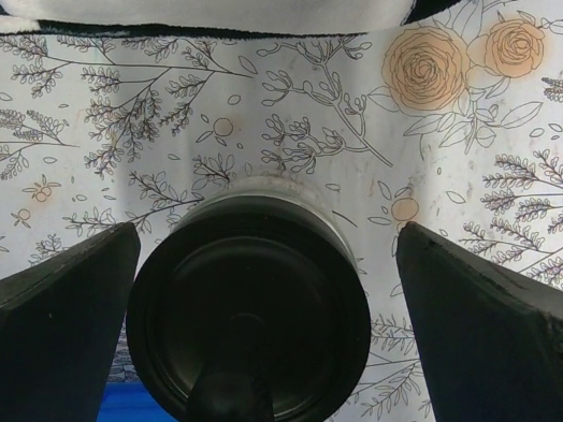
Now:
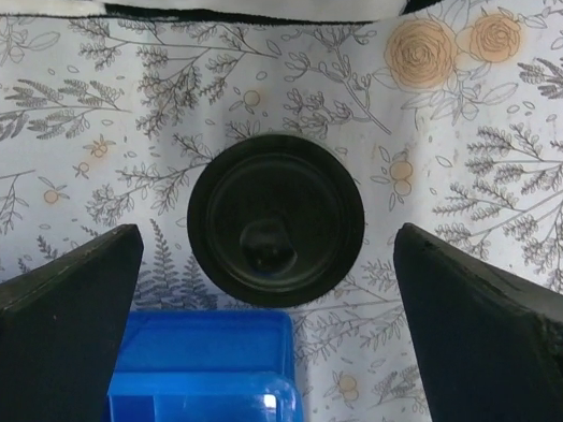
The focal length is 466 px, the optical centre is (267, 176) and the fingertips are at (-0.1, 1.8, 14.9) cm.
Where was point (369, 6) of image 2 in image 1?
[364, 15]
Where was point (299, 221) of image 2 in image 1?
[279, 329]
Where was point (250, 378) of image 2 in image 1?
out of view
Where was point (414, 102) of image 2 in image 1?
[418, 127]
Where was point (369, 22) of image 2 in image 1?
[363, 32]
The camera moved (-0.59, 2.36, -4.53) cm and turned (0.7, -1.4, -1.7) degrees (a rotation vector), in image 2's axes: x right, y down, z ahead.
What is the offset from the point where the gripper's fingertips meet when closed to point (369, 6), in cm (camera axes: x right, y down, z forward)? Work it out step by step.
Same point in image 1: (364, 15)
Lens distortion: small
Corrected for the turn = (364, 15) rotated by (-0.7, 1.4, 1.7) degrees = (380, 24)
Parallax in y = 24 − 6 = 18 px
Pixels from centre = 24 − 176 = -152 px
Depth = (focal length × move down − pixels from centre × move ahead) / parallax = (466 × 2.36 − (-152) × (-4.53)) / 18 = (1099.76 − 688.56) / 18 = 411.2 / 18 = 22.8 cm
Right of the camera = (x − centre x) × depth / focal length = (369 − 267) × 22.8 / 466 = 5.0 cm
Down from the camera = (y − centre y) × depth / focal length = (6 − 176) × 22.8 / 466 = -8.3 cm
Offset = (right, down, depth) − fingertips = (5.0, -8.3, 22.8) − (-0.1, 1.8, 14.9) = (5.1, -10.1, 7.9) cm
Is that point where the fingertips would close? no
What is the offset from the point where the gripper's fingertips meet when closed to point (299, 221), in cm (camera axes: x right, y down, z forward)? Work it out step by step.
Same point in image 1: (279, 329)
Lens distortion: small
Corrected for the turn = (279, 329) rotated by (-0.7, 1.4, 1.7) degrees = (286, 336)
Parallax in y = 336 − 221 = 115 px
Pixels from centre = 336 − 176 = 160 px
Depth = (focal length × move down − pixels from centre × move ahead) / parallax = (466 × 2.36 − 160 × (-4.53)) / 115 = (1099.76 − (-724.8)) / 115 = 1824.56 / 115 = 15.9 cm
Right of the camera = (x − centre x) × depth / focal length = (299 − 267) × 15.9 / 466 = 1.1 cm
Down from the camera = (y − centre y) × depth / focal length = (221 − 176) × 15.9 / 466 = 1.5 cm
Offset = (right, down, depth) − fingertips = (1.1, 1.5, 15.9) − (-0.1, 1.8, 14.9) = (1.2, -0.3, 1.0) cm
Is that point where the fingertips would close? maybe
